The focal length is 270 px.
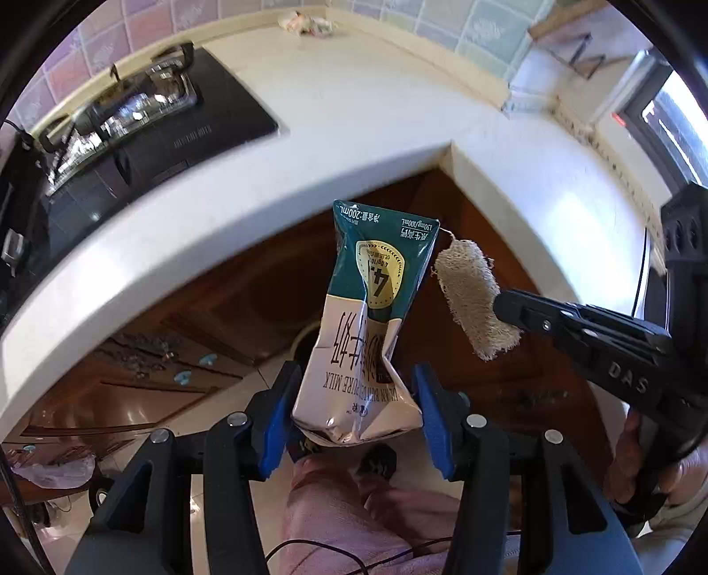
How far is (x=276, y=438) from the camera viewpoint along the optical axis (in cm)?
7.6

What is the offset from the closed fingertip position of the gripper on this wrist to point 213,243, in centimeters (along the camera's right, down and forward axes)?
(-9.8, -7.4, 4.2)

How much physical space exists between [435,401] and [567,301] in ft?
0.712

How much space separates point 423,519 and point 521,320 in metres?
0.477

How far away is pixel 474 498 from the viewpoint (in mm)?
45

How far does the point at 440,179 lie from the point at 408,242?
211mm

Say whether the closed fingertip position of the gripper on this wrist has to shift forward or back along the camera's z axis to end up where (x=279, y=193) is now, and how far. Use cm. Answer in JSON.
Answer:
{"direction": "forward", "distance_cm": 5.1}

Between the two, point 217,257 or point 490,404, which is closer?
point 217,257

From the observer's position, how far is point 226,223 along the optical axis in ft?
0.552

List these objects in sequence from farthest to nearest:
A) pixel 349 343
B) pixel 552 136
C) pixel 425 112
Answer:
pixel 552 136, pixel 425 112, pixel 349 343

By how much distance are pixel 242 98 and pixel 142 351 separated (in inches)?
12.20

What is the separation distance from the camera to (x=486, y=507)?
0.135 ft

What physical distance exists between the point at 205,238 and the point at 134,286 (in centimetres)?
6.5

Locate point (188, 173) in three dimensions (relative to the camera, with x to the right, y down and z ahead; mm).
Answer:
(-133, -102, 176)

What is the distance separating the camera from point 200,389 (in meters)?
0.571

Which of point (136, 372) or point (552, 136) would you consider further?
point (552, 136)

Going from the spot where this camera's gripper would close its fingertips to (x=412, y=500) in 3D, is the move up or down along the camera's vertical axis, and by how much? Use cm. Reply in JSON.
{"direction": "down", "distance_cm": 40.8}

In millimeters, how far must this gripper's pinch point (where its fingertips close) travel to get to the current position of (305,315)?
493

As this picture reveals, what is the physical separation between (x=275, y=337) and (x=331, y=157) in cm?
49.5

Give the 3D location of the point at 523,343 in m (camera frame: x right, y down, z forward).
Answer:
(0.218, 0.058, 0.298)

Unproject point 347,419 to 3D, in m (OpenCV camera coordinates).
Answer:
(-0.002, 0.042, 0.090)

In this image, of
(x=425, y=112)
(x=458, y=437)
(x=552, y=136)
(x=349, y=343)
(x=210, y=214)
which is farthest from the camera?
(x=552, y=136)

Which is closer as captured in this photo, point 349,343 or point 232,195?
point 349,343

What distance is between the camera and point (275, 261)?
30.4 cm

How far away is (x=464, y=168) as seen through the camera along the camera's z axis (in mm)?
239

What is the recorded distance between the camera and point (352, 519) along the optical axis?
1.055 feet

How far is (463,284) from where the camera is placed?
0.168 m
